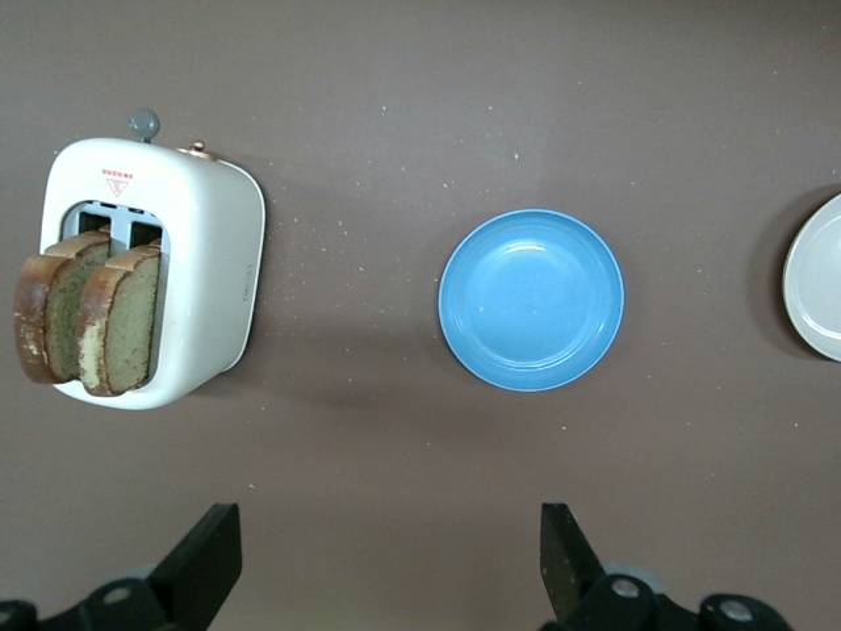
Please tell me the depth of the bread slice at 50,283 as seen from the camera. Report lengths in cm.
34.3 centimetres
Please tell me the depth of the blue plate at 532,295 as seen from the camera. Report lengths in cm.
56.4 centimetres
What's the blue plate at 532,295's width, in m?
0.199 metres
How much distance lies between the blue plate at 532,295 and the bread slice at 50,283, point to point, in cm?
43.4 centimetres
